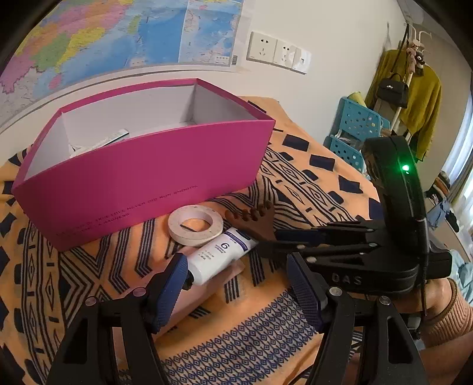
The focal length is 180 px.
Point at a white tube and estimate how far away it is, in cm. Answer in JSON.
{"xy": [206, 262], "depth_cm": 13.5}
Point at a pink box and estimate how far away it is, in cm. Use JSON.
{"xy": [196, 143], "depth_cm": 16.0}
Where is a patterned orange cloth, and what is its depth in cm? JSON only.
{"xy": [250, 333], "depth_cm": 13.1}
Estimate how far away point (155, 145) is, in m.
0.136
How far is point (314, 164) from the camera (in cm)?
35.3
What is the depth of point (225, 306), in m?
0.146
